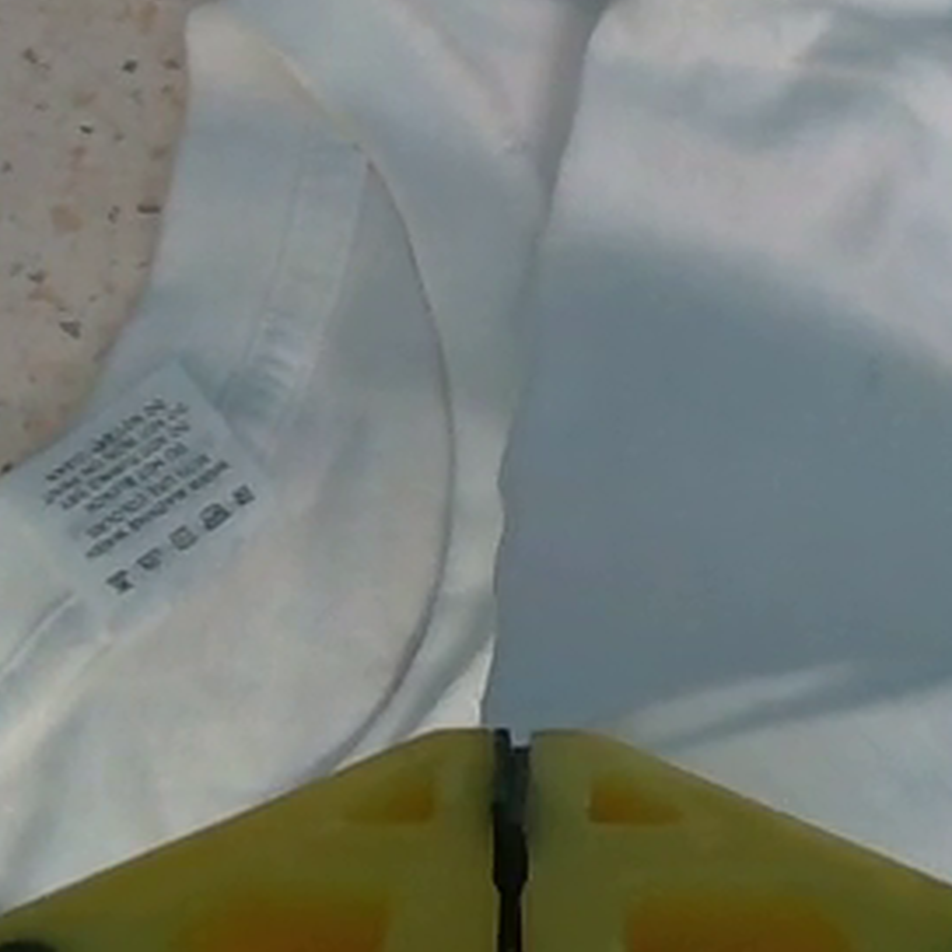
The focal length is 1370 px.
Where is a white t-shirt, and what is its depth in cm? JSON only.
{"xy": [628, 211], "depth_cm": 21.7}
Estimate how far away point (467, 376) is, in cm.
21.3
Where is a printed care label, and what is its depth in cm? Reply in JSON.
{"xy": [148, 481], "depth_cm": 19.9}
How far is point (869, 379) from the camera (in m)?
0.217
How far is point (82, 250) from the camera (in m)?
0.206
